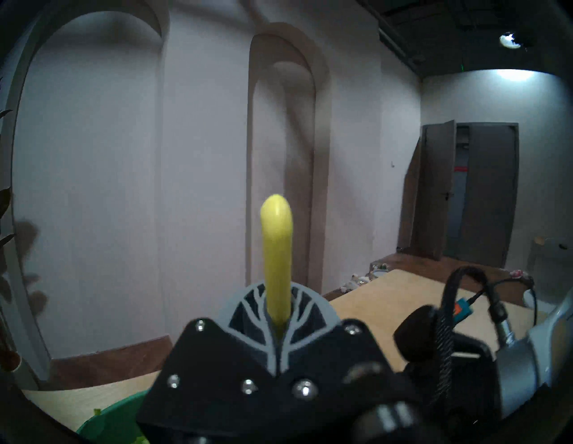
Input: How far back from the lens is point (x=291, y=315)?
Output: 0.1 m.
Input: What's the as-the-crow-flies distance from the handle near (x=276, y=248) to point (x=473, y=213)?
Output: 4.2 m.
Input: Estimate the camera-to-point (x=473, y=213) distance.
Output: 3.0 m.
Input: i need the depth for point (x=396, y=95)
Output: 2.9 m.
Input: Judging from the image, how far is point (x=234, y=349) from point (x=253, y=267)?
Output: 1.7 m.
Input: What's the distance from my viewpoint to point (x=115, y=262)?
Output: 1.1 m.
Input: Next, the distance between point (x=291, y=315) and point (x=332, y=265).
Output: 2.1 m.
